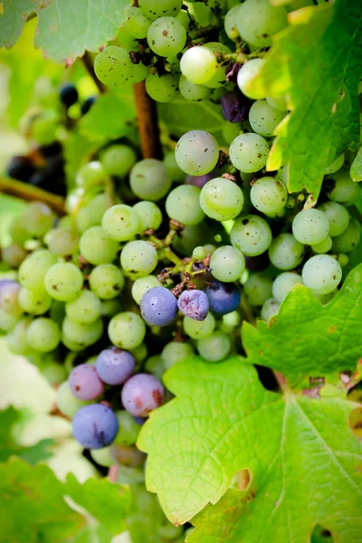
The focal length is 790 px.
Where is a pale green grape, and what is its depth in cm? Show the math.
Position in the image: (221, 199)
Opposite edges: (204, 185), (239, 213)
Size in pixels = √((239 − 204)² + (213 − 185)²) = 45 px
Actual size ≈ 1.3 cm
Depth = focal length × actual size ÷ size in pixels = 790 × 1.3 ÷ 45 = 22.8 cm
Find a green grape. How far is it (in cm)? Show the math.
Position in the image: (196, 152)
Opposite edges: (194, 175), (199, 130)
Size in pixels = √((199 − 194)² + (175 − 130)²) = 45 px
Actual size ≈ 1.3 cm
Depth = focal length × actual size ÷ size in pixels = 790 × 1.3 ÷ 45 = 22.8 cm
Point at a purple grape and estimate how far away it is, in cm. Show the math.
Position in the image: (95, 426)
Opposite edges: (73, 432), (118, 421)
Size in pixels = √((118 − 73)² + (432 − 421)²) = 46 px
Actual size ≈ 1.5 cm
Depth = focal length × actual size ÷ size in pixels = 790 × 1.5 ÷ 46 = 25.8 cm
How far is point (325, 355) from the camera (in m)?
0.255
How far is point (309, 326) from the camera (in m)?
0.249
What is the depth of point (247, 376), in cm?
26.2
